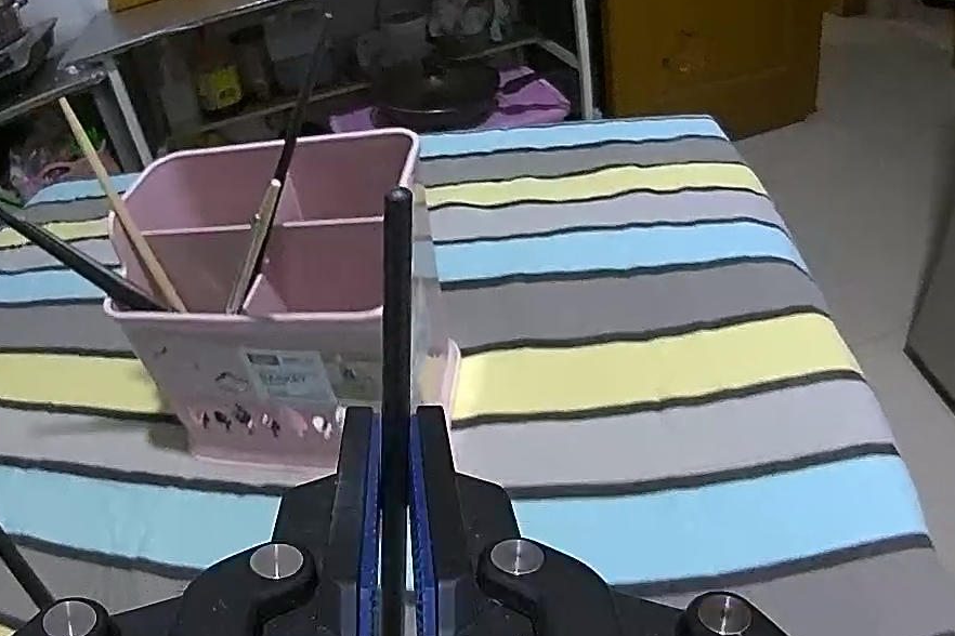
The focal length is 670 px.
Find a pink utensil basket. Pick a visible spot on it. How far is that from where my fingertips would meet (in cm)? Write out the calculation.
Where the fingertips would meet: pixel (392, 444), depth ≈ 12.9 cm
Pink utensil basket: pixel (261, 382), depth ≈ 29.8 cm
Forward = object depth − fingertip depth = 29.8 − 12.9 = 16.9 cm
Right of the fingertips ≈ -5.8 cm
Down from the fingertips ≈ 1.9 cm
Distance = √(forward² + right² + down²) = √(16.9² + (-5.8)² + 1.9²) = 18.0 cm
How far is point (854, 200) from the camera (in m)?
1.481
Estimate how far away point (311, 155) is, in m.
0.327
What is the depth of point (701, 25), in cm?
156.1
